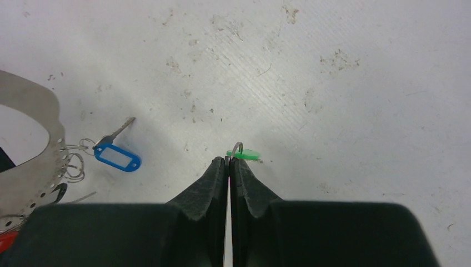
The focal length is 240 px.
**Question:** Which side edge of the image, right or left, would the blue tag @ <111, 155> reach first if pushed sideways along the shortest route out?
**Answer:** left

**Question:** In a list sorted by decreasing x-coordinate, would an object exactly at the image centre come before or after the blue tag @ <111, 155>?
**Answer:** before

